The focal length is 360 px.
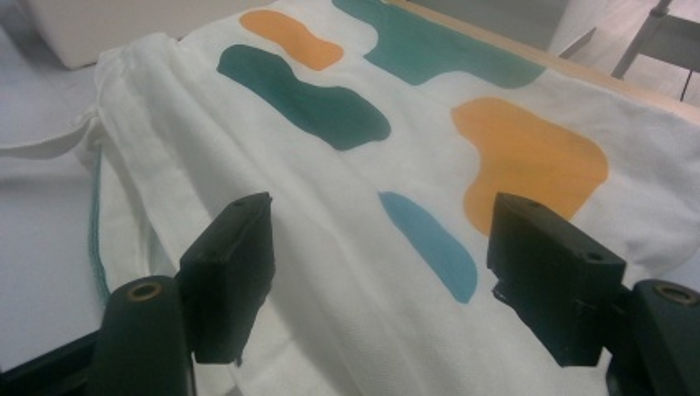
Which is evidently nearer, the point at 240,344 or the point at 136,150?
the point at 240,344

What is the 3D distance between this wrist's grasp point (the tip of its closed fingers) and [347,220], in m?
0.05

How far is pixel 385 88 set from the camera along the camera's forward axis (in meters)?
0.27

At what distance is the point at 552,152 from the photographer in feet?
0.76

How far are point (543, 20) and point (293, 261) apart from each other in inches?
68.95

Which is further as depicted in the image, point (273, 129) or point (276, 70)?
point (276, 70)

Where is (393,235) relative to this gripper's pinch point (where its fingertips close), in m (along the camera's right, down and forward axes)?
(0.011, 0.010, 0.047)

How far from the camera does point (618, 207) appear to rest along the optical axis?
0.20m

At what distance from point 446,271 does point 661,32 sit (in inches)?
65.66

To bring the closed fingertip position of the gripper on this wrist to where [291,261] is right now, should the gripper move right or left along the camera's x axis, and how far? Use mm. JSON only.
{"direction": "left", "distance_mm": 31}

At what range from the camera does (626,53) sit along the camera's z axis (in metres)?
1.39

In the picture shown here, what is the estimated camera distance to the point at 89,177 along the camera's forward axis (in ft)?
0.80

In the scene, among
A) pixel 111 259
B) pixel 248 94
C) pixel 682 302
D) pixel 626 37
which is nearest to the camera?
pixel 682 302

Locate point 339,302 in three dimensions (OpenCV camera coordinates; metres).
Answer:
(-0.004, 0.038, 0.130)

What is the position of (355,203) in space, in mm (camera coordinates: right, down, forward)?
(3, 3, 166)

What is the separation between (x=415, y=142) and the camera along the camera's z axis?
0.24m

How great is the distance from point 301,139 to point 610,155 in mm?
192

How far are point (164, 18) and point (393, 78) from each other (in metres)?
0.26

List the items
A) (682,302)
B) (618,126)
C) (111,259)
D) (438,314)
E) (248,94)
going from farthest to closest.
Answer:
(618,126)
(248,94)
(111,259)
(438,314)
(682,302)

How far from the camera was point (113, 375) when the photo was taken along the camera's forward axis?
0.159 ft

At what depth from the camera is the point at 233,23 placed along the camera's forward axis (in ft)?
0.95

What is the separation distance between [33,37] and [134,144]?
31.2cm

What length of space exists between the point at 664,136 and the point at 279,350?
9.60 inches

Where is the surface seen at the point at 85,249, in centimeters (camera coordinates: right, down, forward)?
(-15.2, 3.0, 20.5)

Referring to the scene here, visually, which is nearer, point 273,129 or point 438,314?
point 438,314

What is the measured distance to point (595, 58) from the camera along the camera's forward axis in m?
1.85

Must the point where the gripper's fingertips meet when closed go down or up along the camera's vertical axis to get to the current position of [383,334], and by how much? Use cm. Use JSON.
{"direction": "down", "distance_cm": 4.3}
